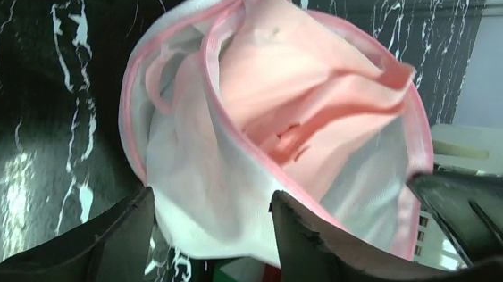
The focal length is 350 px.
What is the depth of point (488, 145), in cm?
49.5
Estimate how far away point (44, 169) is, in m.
0.191
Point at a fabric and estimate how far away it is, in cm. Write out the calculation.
Pixel: (255, 96)
Edge pixels: (120, 125), (423, 109)
Apparent size = sqrt((423 - 120)**2 + (125 - 109)**2) = 303 px
Actual size ~ 18.5 cm
Depth = focal length * actual size / apparent size = 350 * 18.5 / 303 = 21.4 cm
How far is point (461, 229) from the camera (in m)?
0.222
